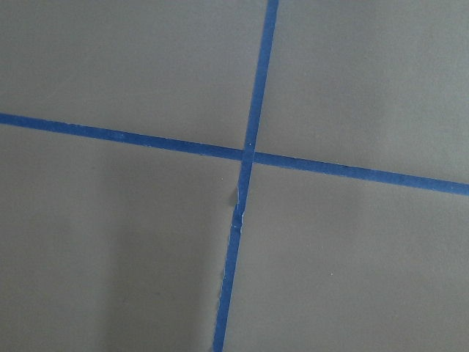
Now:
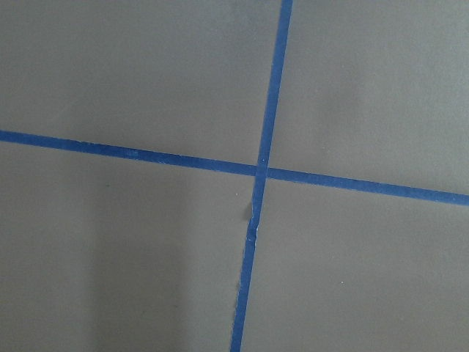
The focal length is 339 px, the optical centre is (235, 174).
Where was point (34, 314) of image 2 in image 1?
[18, 297]
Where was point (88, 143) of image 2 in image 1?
[76, 125]
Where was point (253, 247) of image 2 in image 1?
[239, 234]
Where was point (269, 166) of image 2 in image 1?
[256, 150]
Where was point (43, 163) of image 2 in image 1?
[32, 144]
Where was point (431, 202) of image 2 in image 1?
[428, 190]
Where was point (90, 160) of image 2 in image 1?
[77, 142]
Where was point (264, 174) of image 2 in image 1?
[251, 159]
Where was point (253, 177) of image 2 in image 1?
[240, 162]
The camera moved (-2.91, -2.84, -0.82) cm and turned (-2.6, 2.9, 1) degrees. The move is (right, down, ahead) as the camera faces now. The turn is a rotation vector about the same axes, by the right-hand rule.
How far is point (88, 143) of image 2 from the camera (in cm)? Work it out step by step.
Same point in image 1: (76, 125)
Lens distortion: small
With the camera's turn undone = (76, 125) rotated by (2.6, -2.9, -1) degrees = (52, 111)
Shift in x = 52 - 88 = -36 px
Pixels from centre = 52 - 235 = -183 px
Depth = (focal length * move right - pixels from centre * move ahead) / shift = (339 * (-2.91) - (-183) * (-0.82)) / (-36) = (-986.49 - 150.06) / (-36) = -1136.55 / (-36) = 31.6 cm
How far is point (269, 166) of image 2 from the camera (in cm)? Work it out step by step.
Same point in image 1: (256, 150)
Lens distortion: small
With the camera's turn undone = (256, 150) rotated by (2.6, -2.9, -1) degrees = (238, 134)
Shift in y = 134 - 166 = -32 px
Pixels from centre = 134 - 174 = -40 px
Depth = (focal length * move down - pixels from centre * move ahead) / shift = (339 * (-2.84) - (-40) * (-0.82)) / (-32) = (-962.76 - 32.8) / (-32) = -995.56 / (-32) = 31.1 cm
